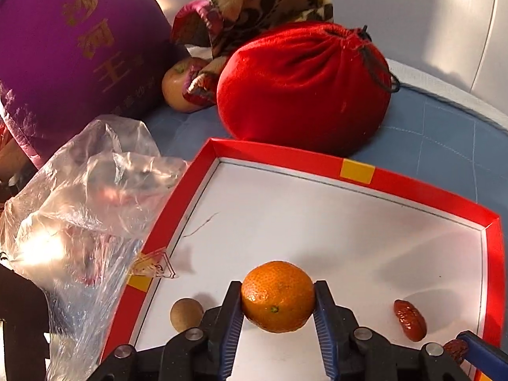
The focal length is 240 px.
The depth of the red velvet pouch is 16.4 cm.
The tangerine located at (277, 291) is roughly 3.2 cm across.
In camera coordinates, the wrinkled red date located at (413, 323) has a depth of 13.0 cm.
